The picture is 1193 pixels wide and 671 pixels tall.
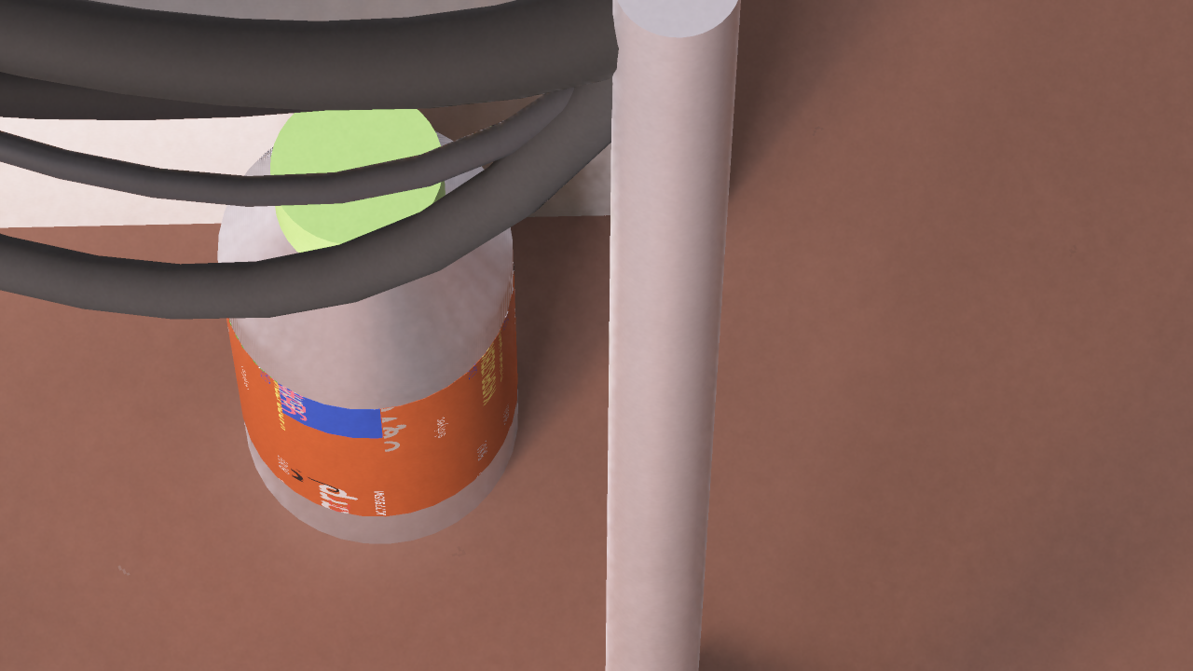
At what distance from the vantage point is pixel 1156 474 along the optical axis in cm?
96.5

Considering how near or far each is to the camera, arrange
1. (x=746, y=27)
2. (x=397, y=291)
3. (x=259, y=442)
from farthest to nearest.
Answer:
(x=746, y=27) → (x=259, y=442) → (x=397, y=291)

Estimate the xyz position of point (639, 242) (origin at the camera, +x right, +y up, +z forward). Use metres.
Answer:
(0.005, 0.010, 0.565)

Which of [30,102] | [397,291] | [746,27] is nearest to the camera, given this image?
[30,102]

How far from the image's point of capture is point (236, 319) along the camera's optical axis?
0.891 m

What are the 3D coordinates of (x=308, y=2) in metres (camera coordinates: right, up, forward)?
(-0.058, 0.067, 1.001)

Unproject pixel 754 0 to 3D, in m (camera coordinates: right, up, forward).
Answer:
(0.032, 0.067, 1.005)

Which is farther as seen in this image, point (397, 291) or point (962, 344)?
point (962, 344)

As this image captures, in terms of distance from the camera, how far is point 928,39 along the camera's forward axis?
100.1 cm

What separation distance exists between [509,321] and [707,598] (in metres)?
0.079

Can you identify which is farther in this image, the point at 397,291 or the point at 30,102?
the point at 397,291

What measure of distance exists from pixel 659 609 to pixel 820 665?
0.278 metres

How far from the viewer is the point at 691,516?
646mm

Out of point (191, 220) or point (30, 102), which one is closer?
point (30, 102)

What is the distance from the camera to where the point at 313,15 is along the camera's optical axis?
1.000m

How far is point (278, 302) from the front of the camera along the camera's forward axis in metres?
0.648

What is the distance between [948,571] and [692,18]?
0.452 m

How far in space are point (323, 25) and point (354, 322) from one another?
301mm

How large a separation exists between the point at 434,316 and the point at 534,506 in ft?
0.297

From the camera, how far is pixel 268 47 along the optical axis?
58.2cm

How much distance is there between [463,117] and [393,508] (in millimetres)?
75

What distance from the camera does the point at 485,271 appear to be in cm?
88.7

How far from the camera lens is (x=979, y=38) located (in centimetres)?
100.2
